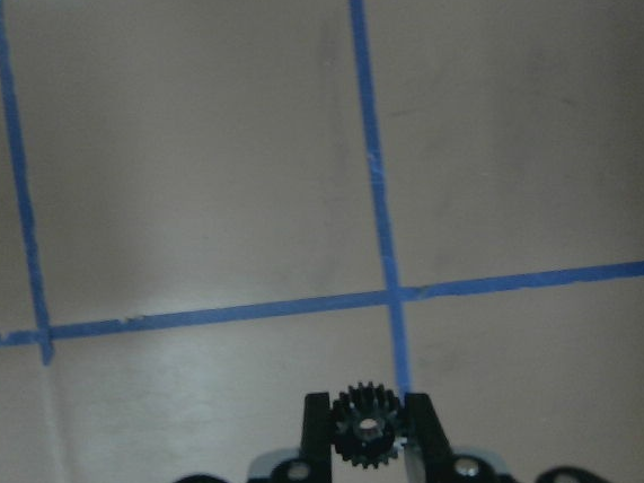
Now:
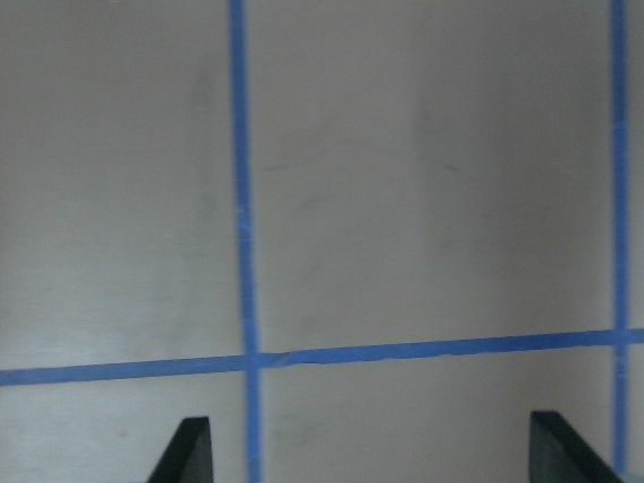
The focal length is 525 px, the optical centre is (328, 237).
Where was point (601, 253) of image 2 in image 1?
out of view
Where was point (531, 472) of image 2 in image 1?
on the gripper
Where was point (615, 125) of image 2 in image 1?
out of view
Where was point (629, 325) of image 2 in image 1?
out of view
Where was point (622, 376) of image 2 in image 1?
out of view
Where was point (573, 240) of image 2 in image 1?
out of view
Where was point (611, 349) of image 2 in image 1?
out of view
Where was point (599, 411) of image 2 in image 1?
out of view
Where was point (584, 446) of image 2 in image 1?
on the gripper
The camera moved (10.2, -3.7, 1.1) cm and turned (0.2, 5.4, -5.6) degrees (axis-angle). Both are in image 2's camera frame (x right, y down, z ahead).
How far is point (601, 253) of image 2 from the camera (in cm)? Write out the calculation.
Match in image 1: out of view, so can't triangulate
Depth by eye ≈ 33.7 cm
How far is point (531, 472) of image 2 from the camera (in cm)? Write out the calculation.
Match in image 1: it moves with the camera, so can't triangulate
Depth by eye ≈ 14.4 cm
